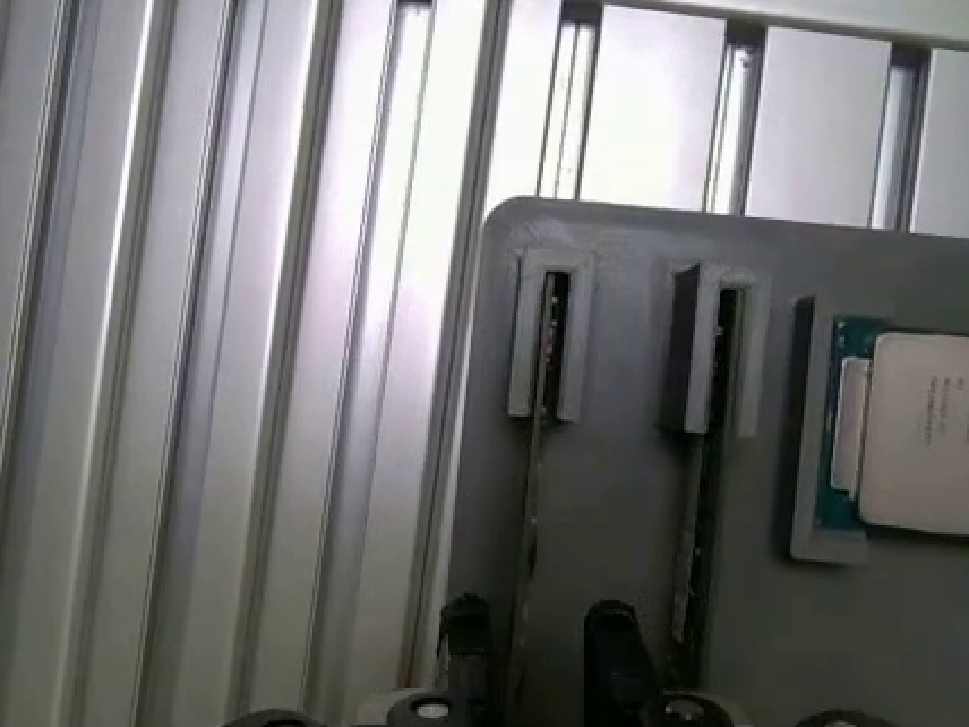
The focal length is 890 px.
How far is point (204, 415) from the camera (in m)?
0.22
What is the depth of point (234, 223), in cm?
21.5
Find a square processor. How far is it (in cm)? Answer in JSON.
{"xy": [947, 429], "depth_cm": 18.8}
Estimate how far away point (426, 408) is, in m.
0.21
